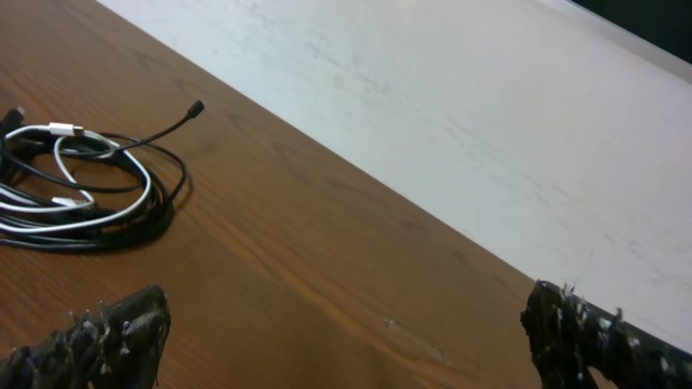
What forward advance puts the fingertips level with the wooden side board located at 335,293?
207 millimeters
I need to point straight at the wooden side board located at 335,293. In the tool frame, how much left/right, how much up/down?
8 millimeters left; 167 millimeters down
